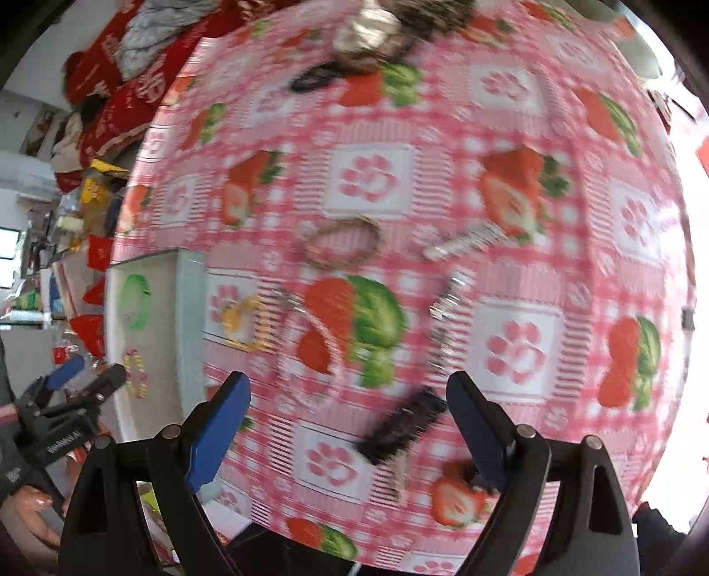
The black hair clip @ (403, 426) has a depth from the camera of 185 mm.
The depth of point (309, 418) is 218 mm.
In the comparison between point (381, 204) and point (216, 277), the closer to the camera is point (381, 204).
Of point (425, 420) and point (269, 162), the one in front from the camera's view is point (425, 420).
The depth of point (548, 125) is 156 mm.
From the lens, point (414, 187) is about 198 mm away.
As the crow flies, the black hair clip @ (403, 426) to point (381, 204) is 171 mm.
